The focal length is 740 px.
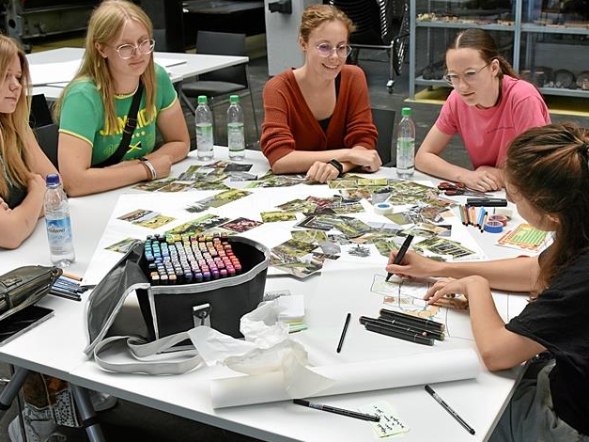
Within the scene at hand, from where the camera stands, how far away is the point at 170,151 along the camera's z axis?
10.1 feet

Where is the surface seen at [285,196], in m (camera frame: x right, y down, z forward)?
(-0.03, -0.09, 2.68)

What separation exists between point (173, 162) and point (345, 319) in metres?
1.53

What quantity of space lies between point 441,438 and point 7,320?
110 cm

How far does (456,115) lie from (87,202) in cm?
146

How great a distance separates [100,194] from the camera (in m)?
2.79

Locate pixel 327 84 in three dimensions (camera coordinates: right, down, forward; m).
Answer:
(0.14, -0.57, 3.08)

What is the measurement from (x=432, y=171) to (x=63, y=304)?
1478 millimetres

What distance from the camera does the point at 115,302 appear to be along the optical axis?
1736 millimetres

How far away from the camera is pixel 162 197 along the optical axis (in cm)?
273

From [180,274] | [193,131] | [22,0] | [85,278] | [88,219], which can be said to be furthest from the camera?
[22,0]

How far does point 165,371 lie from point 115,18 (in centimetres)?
156

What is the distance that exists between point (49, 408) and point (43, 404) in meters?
0.02

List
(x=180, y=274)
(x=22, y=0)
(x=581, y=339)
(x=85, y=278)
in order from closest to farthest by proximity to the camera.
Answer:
(x=581, y=339) < (x=180, y=274) < (x=85, y=278) < (x=22, y=0)

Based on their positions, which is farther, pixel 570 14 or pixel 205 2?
pixel 205 2

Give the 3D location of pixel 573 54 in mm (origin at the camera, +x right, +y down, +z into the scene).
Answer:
(2744, -1645, 7011)

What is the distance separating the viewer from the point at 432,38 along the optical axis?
746cm

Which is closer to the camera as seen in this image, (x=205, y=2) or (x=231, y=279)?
(x=231, y=279)

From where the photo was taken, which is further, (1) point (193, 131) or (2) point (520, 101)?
(1) point (193, 131)

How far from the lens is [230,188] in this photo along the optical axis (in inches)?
110

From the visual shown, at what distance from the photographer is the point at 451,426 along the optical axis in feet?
4.60

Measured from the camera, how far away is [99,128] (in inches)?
112

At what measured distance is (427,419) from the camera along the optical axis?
143 cm
